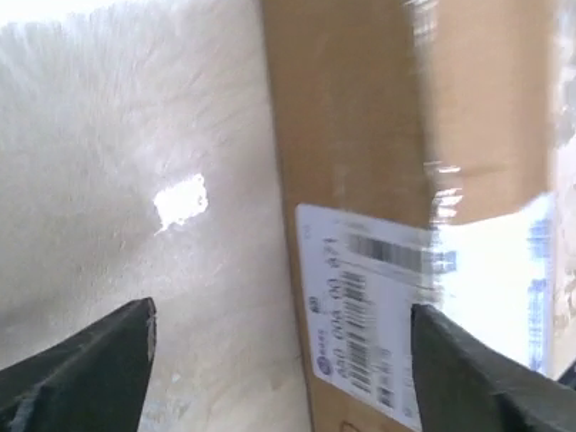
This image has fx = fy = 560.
Sideways, where's the box @ [411, 46] compared to the fingertips? Report lengths in centimetres. No need to be exact. Use signs: + is right.
=> 4
How far would the fingers have to move in a straight line to touch the white label @ [369, 268]? Report lengths in centimetres. No need to be exact.
=> 5
Ignoring left-right and up-down, how far ahead of the fingers along the tool axis is the box @ [411, 46]? Report lengths in centimetres. No need to be exact.
=> 6
